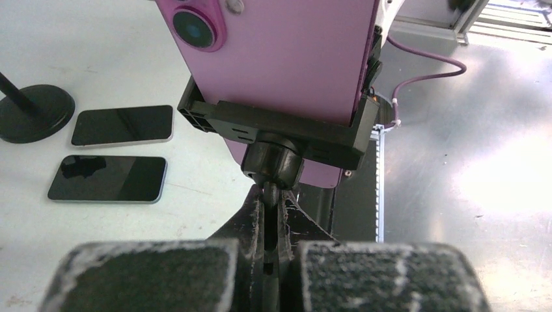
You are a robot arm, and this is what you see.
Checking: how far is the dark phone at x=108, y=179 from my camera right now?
38.6 cm.
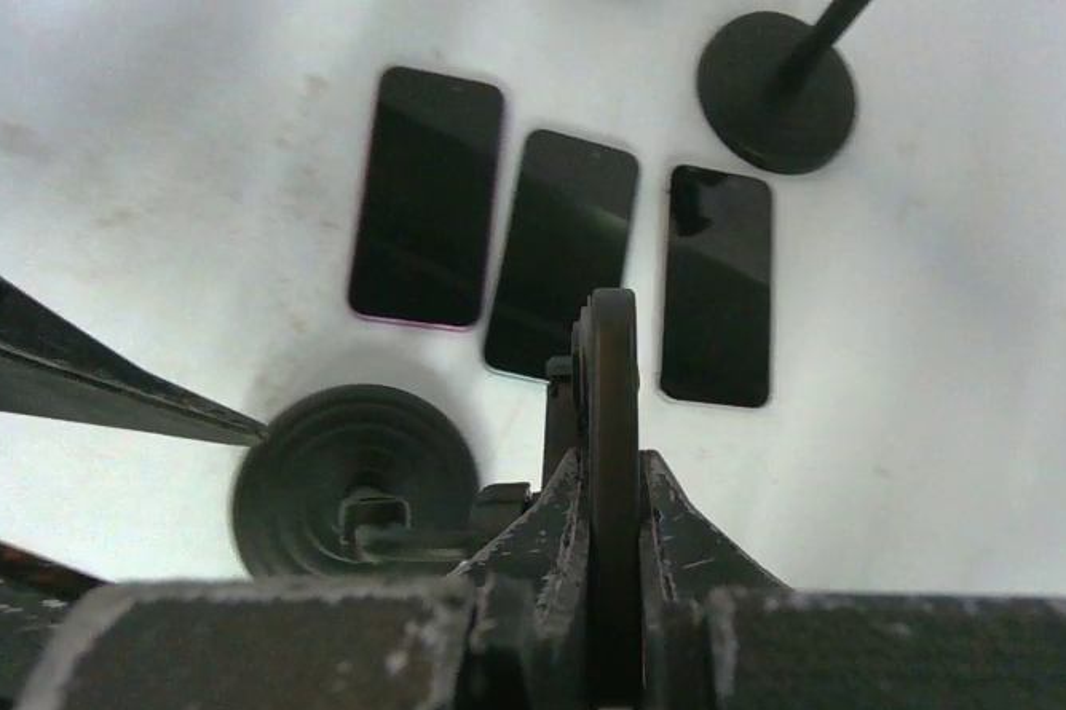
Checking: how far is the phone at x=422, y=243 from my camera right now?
36.7 cm.
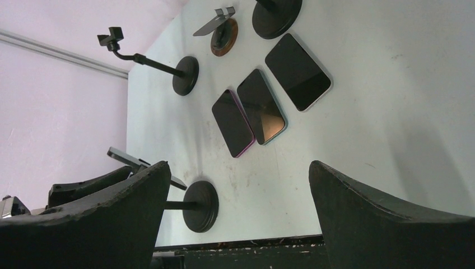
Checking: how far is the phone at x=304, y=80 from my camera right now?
40.2 cm.
